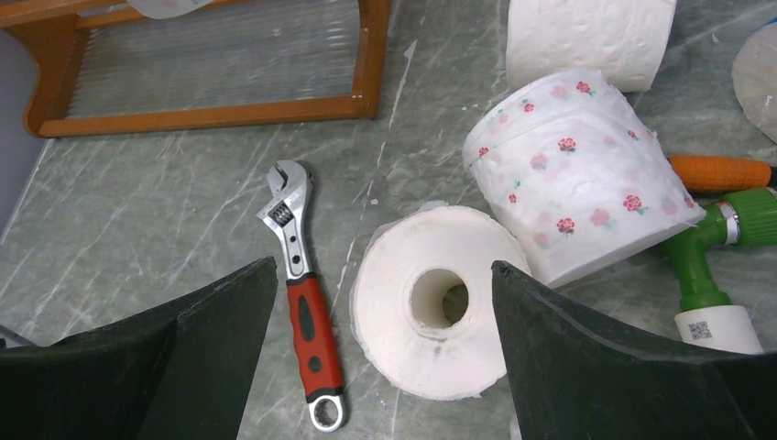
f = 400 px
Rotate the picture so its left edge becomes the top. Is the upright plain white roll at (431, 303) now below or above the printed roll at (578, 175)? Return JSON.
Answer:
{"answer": "above"}
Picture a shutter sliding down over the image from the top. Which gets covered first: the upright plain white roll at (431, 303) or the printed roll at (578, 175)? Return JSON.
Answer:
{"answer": "the printed roll"}
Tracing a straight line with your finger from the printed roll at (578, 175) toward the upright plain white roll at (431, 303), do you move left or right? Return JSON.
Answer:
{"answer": "left"}
